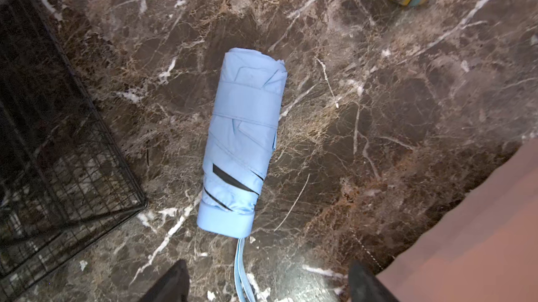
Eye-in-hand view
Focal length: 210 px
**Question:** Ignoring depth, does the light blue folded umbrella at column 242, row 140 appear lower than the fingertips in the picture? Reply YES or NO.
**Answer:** NO

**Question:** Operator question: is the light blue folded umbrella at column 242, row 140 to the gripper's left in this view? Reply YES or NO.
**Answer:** YES

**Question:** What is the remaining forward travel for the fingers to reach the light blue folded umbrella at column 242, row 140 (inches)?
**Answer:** 4.1 in

